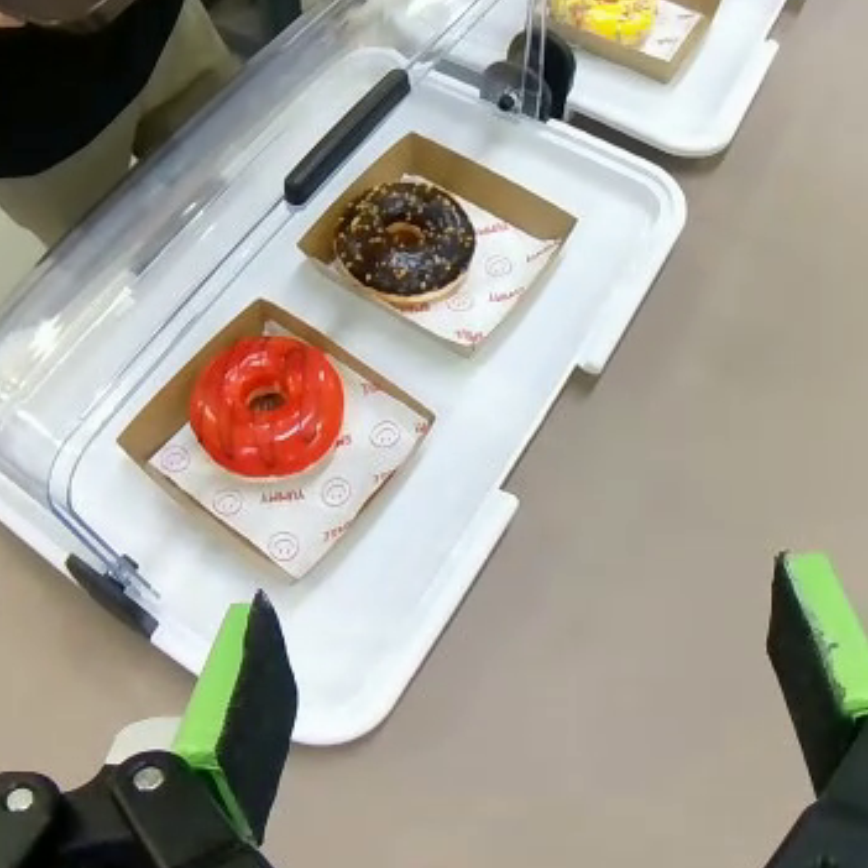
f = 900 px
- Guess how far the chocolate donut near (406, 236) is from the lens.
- 0.588 m.
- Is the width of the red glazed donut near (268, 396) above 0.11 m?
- No.
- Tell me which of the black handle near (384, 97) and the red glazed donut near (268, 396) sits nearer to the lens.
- The black handle.
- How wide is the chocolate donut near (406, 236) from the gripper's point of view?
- 0.092 m.
